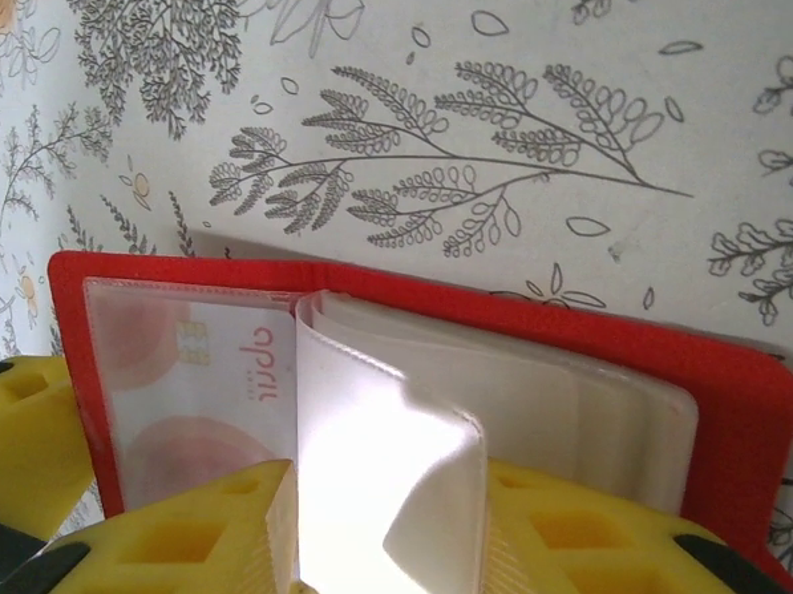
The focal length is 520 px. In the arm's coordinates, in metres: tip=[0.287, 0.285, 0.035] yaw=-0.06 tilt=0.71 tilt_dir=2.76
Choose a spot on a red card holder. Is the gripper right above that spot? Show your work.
Red card holder: at (741, 388)
Spot straight below the gripper: (397, 468)
Error right in the image ~ 0.050 m
Error up in the image ~ 0.024 m
Image right, in the arm's axes = (cos(yaw), sin(yaw)) = (cos(-0.06), sin(-0.06)) = (0.998, -0.060)
Image up, in the arm's axes = (-sin(yaw), cos(yaw)) = (0.060, 0.998)
Move = error right * image right + error up * image up = 0.050 * (0.998, -0.060) + 0.024 * (0.060, 0.998) = (0.051, 0.021) m
Goal = tip + move = (0.287, 0.285) + (0.051, 0.021) = (0.338, 0.306) m
Length of the move = sqrt(0.051**2 + 0.021**2) = 0.055 m
Lined up (within 0.02 m)? 0.055 >= 0.02, so no
